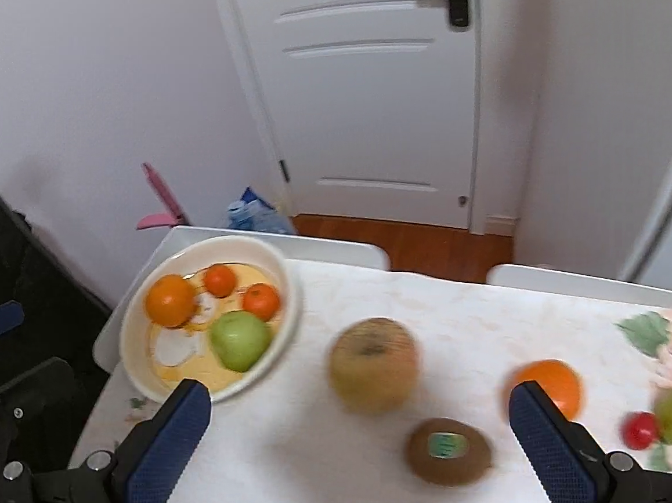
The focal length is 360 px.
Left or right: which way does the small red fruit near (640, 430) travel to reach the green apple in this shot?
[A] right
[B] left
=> [B]
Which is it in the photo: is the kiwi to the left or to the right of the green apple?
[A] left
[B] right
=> [B]
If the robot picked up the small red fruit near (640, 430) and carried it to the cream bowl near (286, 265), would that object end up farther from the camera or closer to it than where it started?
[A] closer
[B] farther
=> [B]
